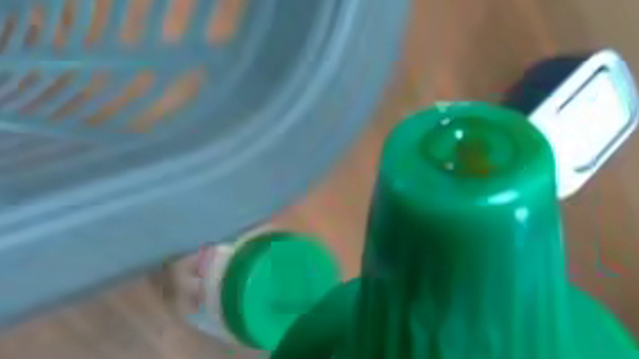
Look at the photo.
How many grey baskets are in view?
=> There is one grey basket.
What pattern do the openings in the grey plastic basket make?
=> Rows of elongated slots
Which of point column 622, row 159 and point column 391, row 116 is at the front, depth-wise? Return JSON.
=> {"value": "point column 391, row 116"}
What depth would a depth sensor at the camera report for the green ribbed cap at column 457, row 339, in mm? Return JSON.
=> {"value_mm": 65}
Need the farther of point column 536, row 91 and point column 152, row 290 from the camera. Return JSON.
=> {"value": "point column 536, row 91"}
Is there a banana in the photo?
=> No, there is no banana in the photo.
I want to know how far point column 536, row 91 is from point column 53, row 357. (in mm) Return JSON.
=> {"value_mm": 413}
